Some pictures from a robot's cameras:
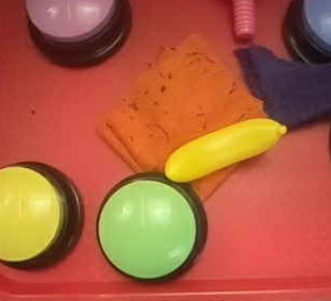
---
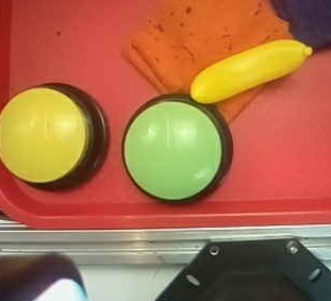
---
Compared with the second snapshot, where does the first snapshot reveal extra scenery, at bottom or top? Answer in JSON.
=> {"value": "top"}
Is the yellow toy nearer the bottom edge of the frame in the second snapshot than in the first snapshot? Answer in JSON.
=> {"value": "no"}
